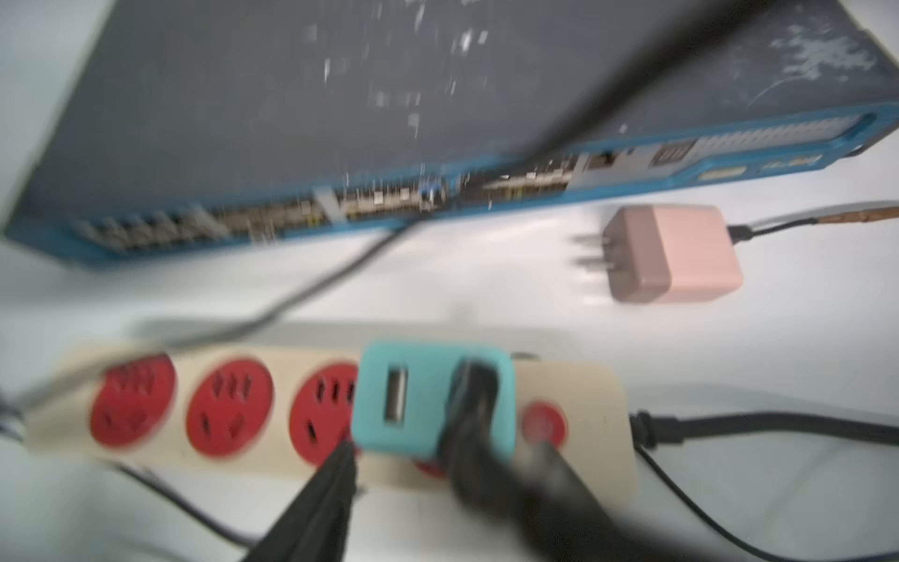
The pink adapter at column 675, row 254 is fixed in place; which horizontal direction should the teal USB adapter at column 434, row 394 be shifted to reach it?

right

Should the gripper be moved down or up in the picture so that it moves away from the teal USB adapter at column 434, row 394?

down

Which lateral direction should the end effector move to get clear of the red button at column 541, row 425?

left

Down or up: in the picture, where is the red button at column 541, row 425 compared with the pink adapter at column 675, row 254?

down

Would the fingertips stop short of the red button at column 541, row 425 with the gripper advancing 3 cm? Answer yes or no.

no

Looking at the teal USB adapter at column 434, row 394, would the pink adapter at column 675, row 254 have to come closer to the camera or go farther from it to end up there?

closer

